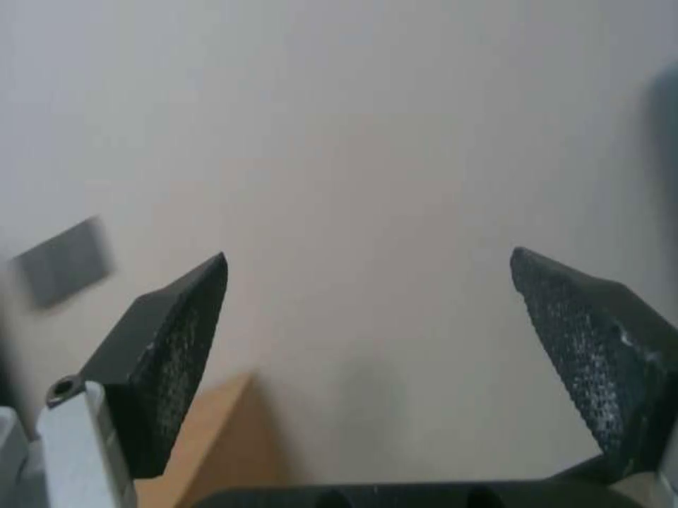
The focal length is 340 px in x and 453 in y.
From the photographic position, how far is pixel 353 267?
1.098ft

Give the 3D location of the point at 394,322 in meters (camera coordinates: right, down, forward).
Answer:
(0.053, 0.051, 0.335)

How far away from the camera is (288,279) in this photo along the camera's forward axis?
1.117 ft

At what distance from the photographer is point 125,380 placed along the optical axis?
0.233 feet

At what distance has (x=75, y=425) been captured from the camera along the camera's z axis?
64 millimetres

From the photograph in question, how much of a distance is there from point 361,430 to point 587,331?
0.29 meters

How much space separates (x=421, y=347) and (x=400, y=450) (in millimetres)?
85

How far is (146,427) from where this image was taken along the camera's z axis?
7.6cm

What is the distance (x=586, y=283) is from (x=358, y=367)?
0.872 ft

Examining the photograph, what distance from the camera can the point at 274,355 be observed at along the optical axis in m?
0.35

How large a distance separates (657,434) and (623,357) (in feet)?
0.04

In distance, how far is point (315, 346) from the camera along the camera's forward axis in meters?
0.34

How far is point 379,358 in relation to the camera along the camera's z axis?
339 millimetres

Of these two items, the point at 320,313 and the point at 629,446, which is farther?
the point at 320,313

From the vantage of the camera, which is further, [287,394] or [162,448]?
[287,394]

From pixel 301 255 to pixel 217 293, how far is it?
227 mm

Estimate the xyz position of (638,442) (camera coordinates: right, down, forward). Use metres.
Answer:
(0.064, 0.031, 0.073)

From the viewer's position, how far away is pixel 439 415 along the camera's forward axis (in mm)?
342

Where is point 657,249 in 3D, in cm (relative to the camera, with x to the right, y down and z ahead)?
(28.9, -0.2, 30.8)

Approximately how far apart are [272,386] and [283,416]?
0.086 ft
